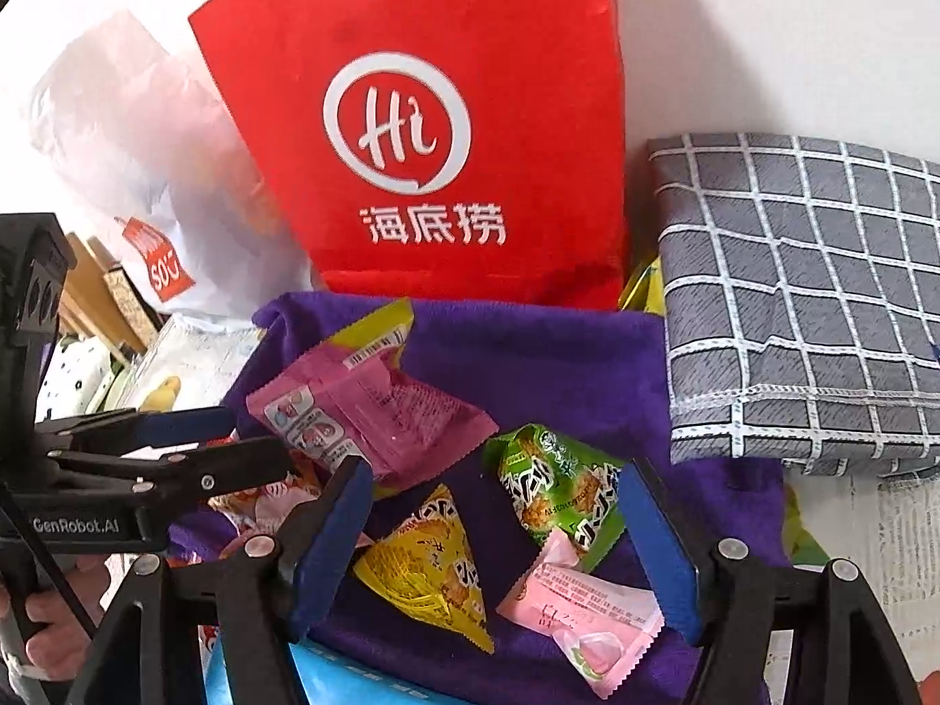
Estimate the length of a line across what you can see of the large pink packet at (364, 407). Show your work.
Actual size ≈ 9.1 cm
Edges: (319, 344), (419, 483)
Apparent size = √((419 − 319)² + (483 − 344)²) = 171 px
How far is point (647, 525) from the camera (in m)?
0.091
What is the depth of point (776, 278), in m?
0.199
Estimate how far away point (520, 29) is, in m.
0.137
